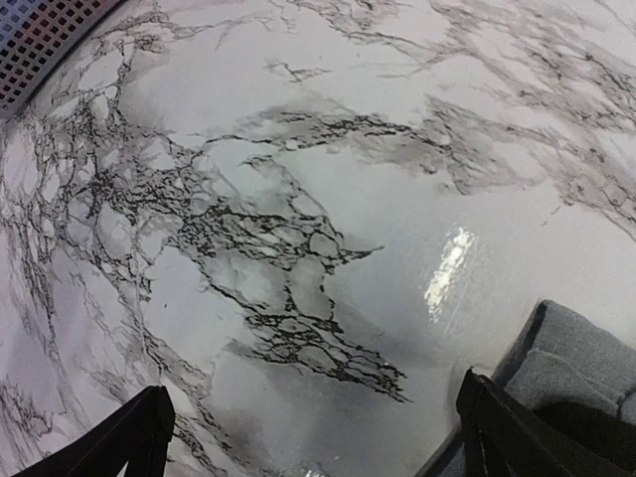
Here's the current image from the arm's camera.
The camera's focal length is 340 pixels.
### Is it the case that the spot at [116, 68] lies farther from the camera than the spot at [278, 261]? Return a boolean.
true

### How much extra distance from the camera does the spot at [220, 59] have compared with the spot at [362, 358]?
about 5.6 centimetres

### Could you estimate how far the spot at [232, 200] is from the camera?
about 15.1 centimetres

